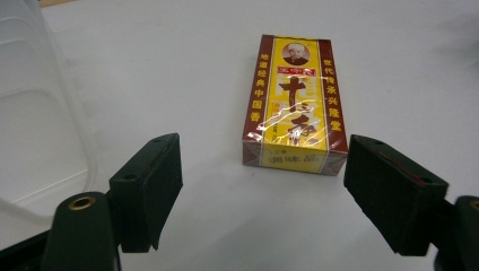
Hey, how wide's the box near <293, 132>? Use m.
0.057 m
